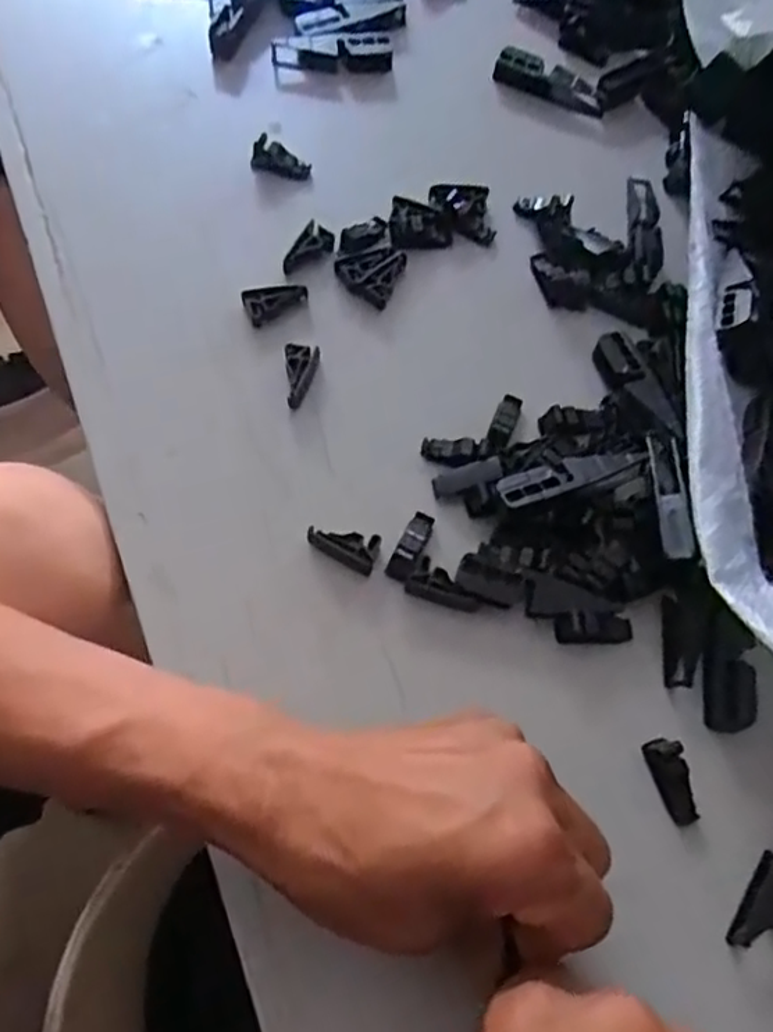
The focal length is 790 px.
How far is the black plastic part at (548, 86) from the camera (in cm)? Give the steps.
Edges: (494, 63), (600, 104)
True size ≈ 6.2 cm
Size in pixels = sqrt((600 - 494)^2 + (104 - 63)^2) = 114 px
Distance from the camera = focal length * true size / size in pixels = 790 * 6.2 / 114 = 43.0 cm
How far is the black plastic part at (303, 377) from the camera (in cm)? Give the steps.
Edges: (295, 344), (295, 410)
True size ≈ 2.9 cm
Size in pixels = 410 - 344 = 66 px
Distance from the camera = focal length * true size / size in pixels = 790 * 2.9 / 66 = 34.7 cm
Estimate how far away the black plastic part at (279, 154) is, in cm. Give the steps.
Edges: (253, 142), (308, 179)
True size ≈ 3.3 cm
Size in pixels = sqrt((308 - 253)^2 + (179 - 142)^2) = 66 px
Distance from the camera = focal length * true size / size in pixels = 790 * 3.3 / 66 = 39.5 cm
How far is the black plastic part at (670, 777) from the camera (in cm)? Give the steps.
Edges: (658, 738), (687, 826)
True size ≈ 3.4 cm
Size in pixels = sqrt((687 - 658)^2 + (826 - 738)^2) = 93 px
Distance from the camera = focal length * true size / size in pixels = 790 * 3.4 / 93 = 28.9 cm
